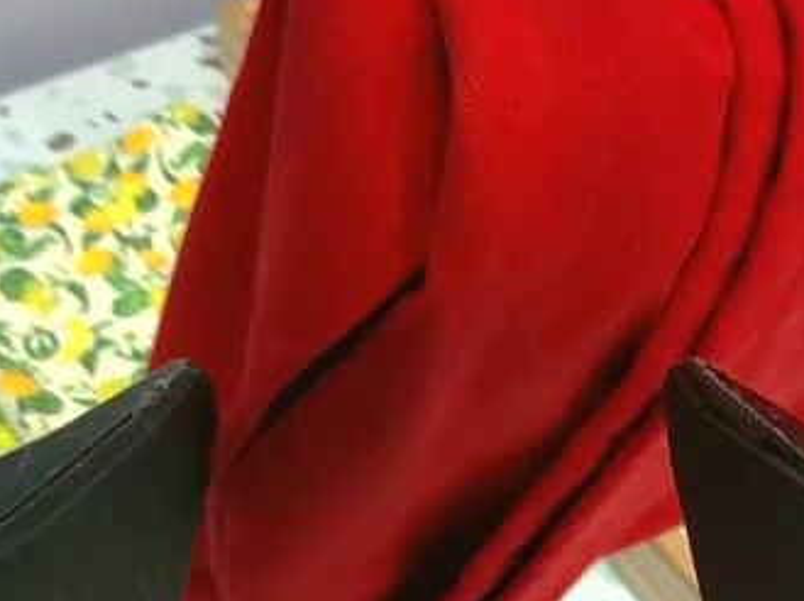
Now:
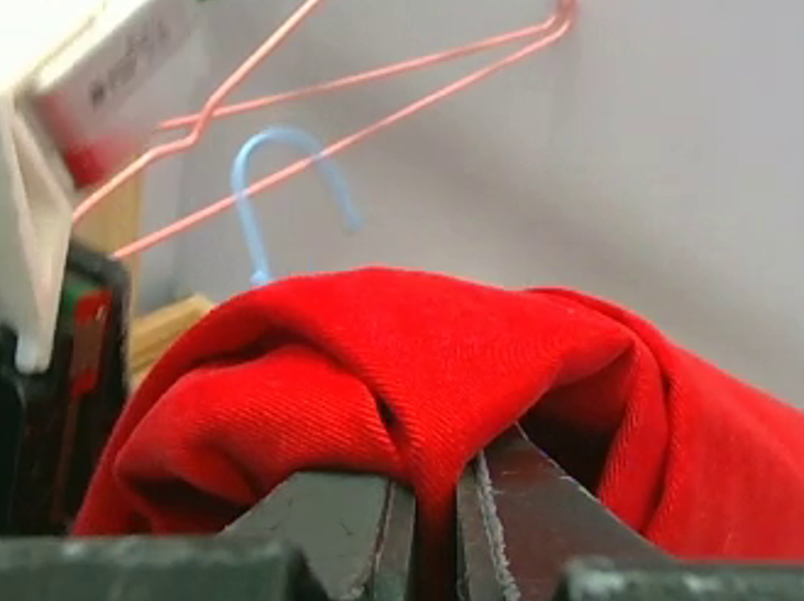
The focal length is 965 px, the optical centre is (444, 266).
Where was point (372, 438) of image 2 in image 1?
moved
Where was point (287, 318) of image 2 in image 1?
moved
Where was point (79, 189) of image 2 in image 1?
moved
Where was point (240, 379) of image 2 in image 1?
moved
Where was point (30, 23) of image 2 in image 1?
out of view
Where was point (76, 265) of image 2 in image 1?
moved
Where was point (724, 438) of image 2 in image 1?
moved
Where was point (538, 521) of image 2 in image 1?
on the gripper
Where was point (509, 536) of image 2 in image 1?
on the gripper
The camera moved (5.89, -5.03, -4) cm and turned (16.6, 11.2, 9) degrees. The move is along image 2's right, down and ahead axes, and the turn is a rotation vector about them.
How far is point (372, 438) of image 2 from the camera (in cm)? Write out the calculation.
In image 1: it moved, so can't triangulate
Depth by eye ~ 9.4 cm
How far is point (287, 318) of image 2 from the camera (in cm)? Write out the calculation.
In image 1: it moved, so can't triangulate
Depth by eye ~ 10.6 cm
